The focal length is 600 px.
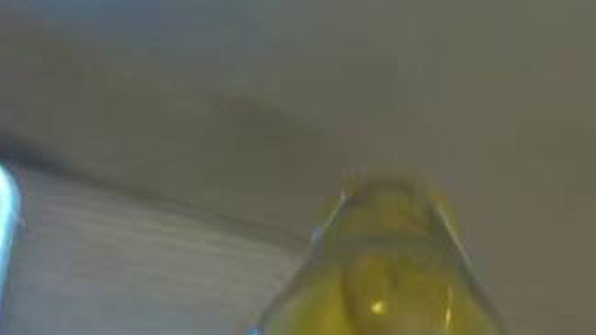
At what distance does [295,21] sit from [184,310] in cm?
20.3

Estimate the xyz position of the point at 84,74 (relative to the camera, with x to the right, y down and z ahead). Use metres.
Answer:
(-0.119, -0.053, 0.365)

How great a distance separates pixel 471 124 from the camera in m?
0.350

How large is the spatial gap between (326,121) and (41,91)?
0.170 m

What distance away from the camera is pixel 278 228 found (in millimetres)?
458

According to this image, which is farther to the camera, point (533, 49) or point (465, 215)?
point (465, 215)

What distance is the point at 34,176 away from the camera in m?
0.420

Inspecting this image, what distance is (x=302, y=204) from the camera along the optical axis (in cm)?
44.2

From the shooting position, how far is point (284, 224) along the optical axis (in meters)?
0.460

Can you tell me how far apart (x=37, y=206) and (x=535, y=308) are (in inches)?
15.47

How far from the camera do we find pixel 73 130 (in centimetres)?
40.9

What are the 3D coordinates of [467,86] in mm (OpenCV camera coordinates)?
(95, -46, 327)

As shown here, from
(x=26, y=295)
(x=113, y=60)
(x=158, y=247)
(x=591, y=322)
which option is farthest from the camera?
(x=591, y=322)

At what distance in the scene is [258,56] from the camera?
1.094 feet

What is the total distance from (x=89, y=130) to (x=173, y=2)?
0.426 ft

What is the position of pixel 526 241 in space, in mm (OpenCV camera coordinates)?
(175, 57, 439)

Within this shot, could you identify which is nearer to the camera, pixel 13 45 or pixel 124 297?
pixel 13 45

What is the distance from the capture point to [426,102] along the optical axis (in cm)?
34.2

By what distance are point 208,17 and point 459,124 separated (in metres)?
0.155

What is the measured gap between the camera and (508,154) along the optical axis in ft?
1.202

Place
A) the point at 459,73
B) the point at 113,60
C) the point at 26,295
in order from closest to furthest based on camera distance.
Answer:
the point at 459,73, the point at 113,60, the point at 26,295

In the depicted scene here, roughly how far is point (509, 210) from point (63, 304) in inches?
11.57

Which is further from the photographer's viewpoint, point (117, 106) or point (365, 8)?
point (117, 106)
